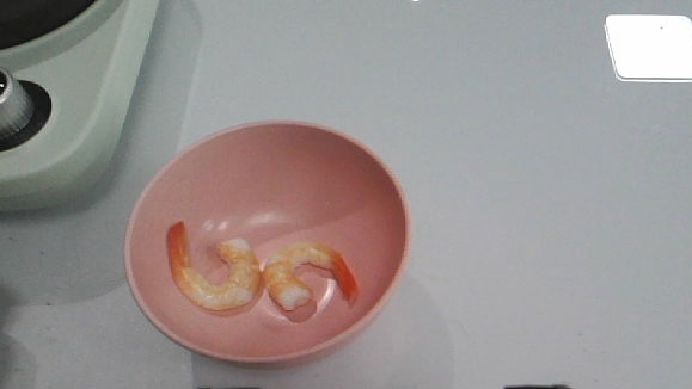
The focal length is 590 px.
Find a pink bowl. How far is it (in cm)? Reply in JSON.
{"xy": [275, 184], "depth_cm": 33.0}
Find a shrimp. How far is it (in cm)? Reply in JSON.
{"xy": [227, 295], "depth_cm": 31.2}
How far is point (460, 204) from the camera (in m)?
0.357
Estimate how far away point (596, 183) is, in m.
0.363
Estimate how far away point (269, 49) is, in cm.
42.5
